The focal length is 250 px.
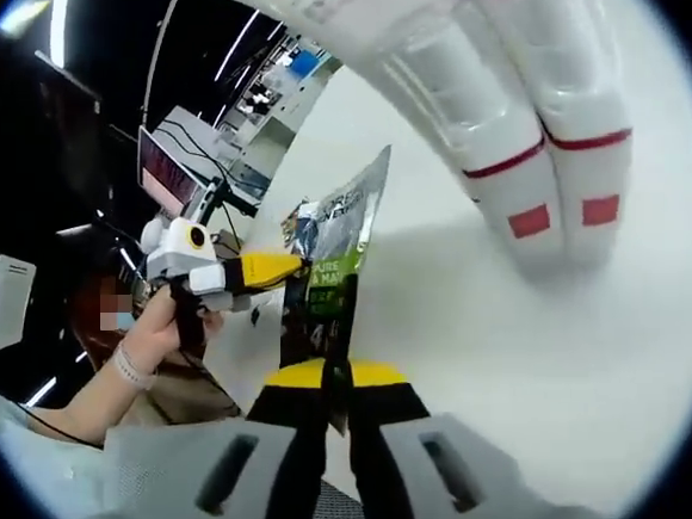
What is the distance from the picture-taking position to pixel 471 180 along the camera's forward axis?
0.06 meters

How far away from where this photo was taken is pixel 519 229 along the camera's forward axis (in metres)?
0.07

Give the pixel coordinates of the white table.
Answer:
[579,357]

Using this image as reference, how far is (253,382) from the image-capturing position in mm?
251

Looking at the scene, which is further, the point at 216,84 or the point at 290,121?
the point at 216,84

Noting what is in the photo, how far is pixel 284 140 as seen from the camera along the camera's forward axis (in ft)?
11.62

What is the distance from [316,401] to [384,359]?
0.274 feet

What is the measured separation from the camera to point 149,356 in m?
0.19

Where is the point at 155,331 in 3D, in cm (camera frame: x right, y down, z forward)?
(-19.1, 7.5, 19.3)

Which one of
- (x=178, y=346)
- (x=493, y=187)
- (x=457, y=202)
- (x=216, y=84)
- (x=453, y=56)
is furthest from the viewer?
(x=216, y=84)

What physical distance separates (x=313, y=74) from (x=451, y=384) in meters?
2.80

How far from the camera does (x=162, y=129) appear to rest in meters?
3.02

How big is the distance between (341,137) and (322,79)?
2460mm

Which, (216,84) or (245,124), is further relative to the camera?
(216,84)

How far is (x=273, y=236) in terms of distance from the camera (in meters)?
0.41

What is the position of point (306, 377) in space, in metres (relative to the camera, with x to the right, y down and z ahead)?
(-0.016, 0.048, 0.093)

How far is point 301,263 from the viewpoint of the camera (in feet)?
0.65

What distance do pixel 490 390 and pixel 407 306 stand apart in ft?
0.25
